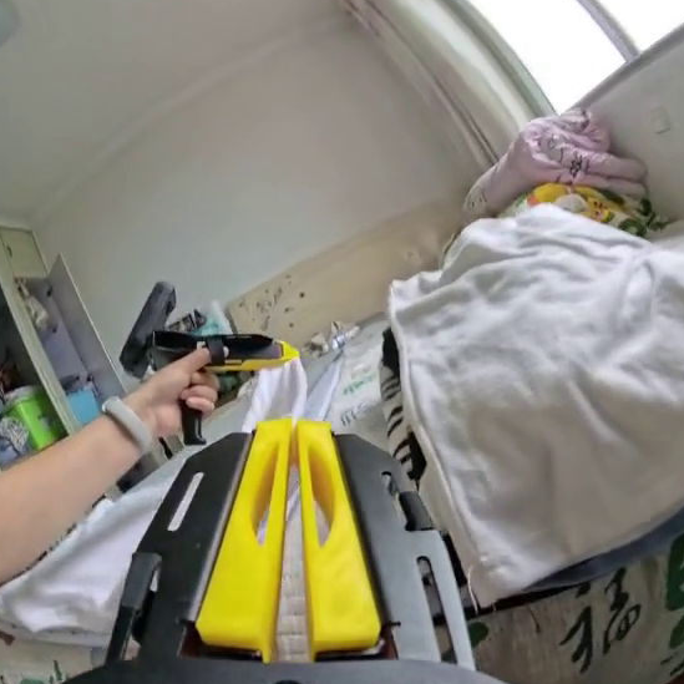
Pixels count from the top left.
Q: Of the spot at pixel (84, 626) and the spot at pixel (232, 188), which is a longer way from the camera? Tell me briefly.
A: That would be the spot at pixel (232, 188).
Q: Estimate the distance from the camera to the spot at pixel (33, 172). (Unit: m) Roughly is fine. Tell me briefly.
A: 2.7 meters or so.
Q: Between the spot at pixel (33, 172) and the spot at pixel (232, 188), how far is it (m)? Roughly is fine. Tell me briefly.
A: Around 2.2 meters, point to point.
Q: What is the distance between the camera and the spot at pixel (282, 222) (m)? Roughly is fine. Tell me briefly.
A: Estimated at 3.3 meters.
